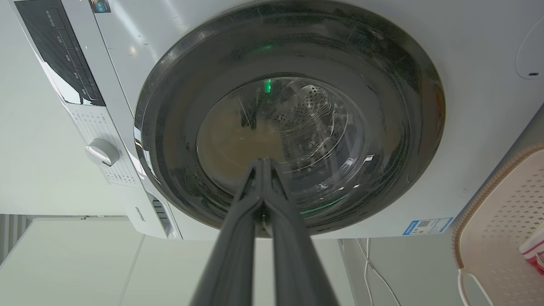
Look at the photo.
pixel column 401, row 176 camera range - 42.5 cm
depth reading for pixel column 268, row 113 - 41.1 cm
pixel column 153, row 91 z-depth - 30.6 cm
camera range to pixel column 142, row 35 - 30.6 cm
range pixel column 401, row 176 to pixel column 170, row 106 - 40.4 cm
